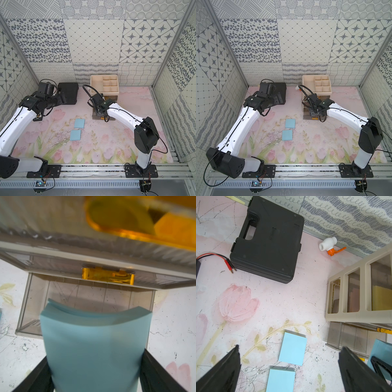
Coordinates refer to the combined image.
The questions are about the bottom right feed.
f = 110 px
### The black plastic carry case seen at (x=269, y=240): lateral and vertical shift needed to align the TCP (centimeters)? Digits only. Count right and up as positive.
[-6.1, 6.7]

### The orange lever seen at (x=331, y=252) right of the gripper? Return a boolean.
True

### Looking down the gripper's axis, how far ahead of the tips is the orange lever seen at (x=331, y=252) (centimeters)? Digits only.
40.7

### Project the fingertip-to-black plastic carry case seen at (x=269, y=240) vector onto the approach axis: how long is it (centimeters)? Digits only.
29.9

